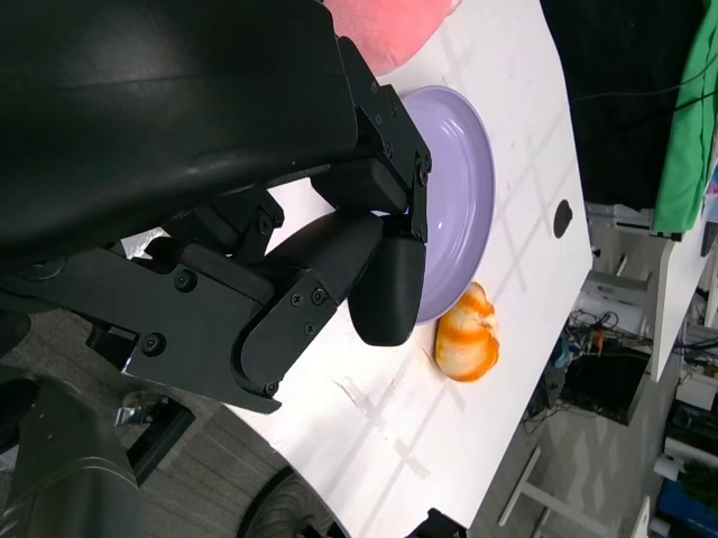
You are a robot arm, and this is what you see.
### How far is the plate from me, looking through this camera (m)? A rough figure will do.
Around 0.44m.

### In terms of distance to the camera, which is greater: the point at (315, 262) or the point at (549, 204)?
The point at (549, 204) is further.

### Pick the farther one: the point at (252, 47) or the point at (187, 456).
The point at (187, 456) is the more distant one.

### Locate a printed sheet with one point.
The camera can't see the printed sheet from here.

